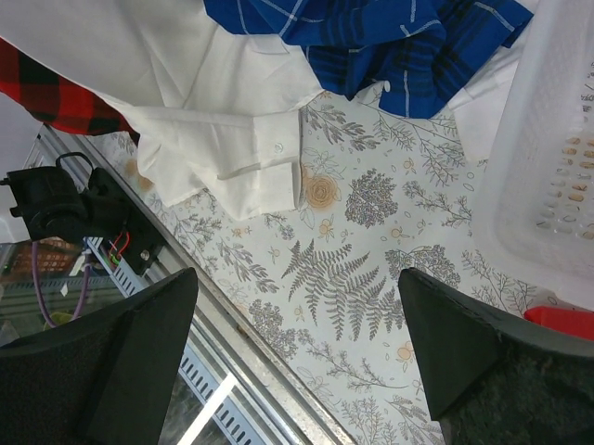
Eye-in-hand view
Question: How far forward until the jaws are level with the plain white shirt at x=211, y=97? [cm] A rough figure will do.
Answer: It's 32cm.

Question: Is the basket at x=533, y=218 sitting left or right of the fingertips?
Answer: Pretty sure it's right.

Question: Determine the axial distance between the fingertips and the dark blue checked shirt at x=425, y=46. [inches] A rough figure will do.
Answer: 10in along the approach axis.

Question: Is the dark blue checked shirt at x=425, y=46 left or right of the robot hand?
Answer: right

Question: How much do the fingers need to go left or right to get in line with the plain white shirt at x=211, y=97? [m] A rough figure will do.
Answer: 0.11m to the left to line up with the plain white shirt at x=211, y=97.

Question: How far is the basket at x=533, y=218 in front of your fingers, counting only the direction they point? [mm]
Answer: It's 134mm.

